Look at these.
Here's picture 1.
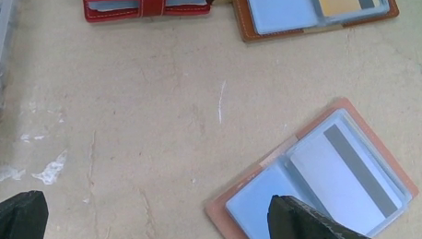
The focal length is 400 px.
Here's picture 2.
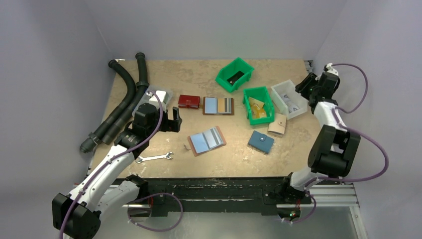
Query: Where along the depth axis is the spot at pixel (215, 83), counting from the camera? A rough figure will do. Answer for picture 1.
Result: Its depth is about 13 inches.
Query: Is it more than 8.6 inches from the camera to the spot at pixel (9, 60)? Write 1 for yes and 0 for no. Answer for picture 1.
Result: 1
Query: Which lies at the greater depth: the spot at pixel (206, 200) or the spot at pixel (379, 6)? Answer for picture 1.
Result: The more distant is the spot at pixel (379, 6).
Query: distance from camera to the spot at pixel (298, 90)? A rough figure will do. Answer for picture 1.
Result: Maybe 14 inches.
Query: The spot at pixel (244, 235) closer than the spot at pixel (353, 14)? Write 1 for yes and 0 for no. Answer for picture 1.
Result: 1
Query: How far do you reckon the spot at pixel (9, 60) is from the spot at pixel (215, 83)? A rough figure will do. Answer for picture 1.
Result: It's about 7 inches.
